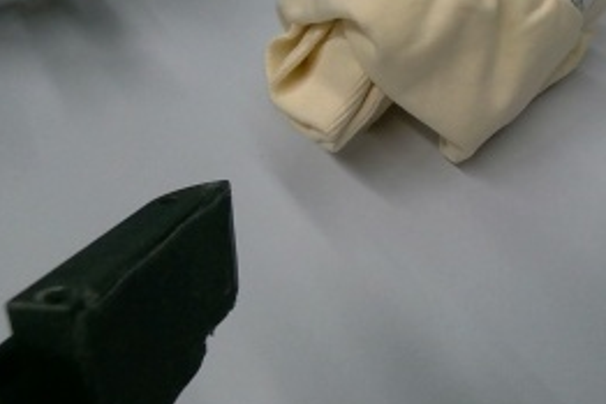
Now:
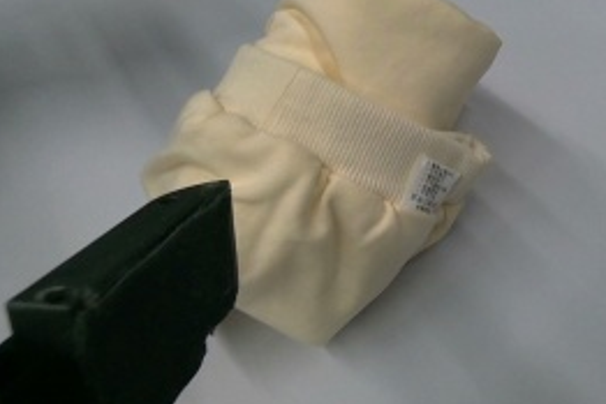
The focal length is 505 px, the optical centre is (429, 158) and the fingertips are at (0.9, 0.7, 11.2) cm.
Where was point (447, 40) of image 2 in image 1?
out of view
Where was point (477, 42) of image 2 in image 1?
out of view
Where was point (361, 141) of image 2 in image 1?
out of view
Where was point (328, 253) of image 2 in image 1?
[492, 33]
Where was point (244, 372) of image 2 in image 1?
[376, 193]
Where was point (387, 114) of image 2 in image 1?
out of view
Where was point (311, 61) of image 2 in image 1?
out of view
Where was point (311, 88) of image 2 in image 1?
out of view
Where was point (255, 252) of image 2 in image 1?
[426, 21]
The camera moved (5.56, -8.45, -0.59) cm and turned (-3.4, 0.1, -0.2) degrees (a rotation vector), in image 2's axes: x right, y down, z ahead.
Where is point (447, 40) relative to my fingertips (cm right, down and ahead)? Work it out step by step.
Same point in image 1: out of view, so can't triangulate
Depth by eye ≈ 18.5 cm
Right of the camera = (x − centre x) × depth ÷ focal length = (447 − 429) × 18.5 ÷ 505 = 0.7 cm
Down from the camera = (y − centre y) × depth ÷ focal length = (40 − 158) × 18.5 ÷ 505 = -4.3 cm
Offset = (right, down, depth) − fingertips = (0.7, -4.3, 18.5) − (0.9, 0.7, 11.2) = (-0.2, -5.0, 7.3) cm
Between the fingers? no
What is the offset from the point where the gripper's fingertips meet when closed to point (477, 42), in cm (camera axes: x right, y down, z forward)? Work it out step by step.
Same point in image 1: out of view, so can't triangulate
Depth by eye ≈ 18.9 cm
Right of the camera = (x − centre x) × depth ÷ focal length = (477 − 429) × 18.9 ÷ 505 = 1.8 cm
Down from the camera = (y − centre y) × depth ÷ focal length = (42 − 158) × 18.9 ÷ 505 = -4.3 cm
Offset = (right, down, depth) − fingertips = (1.8, -4.3, 18.9) − (0.9, 0.7, 11.2) = (0.9, -5.0, 7.7) cm
Between the fingers? no
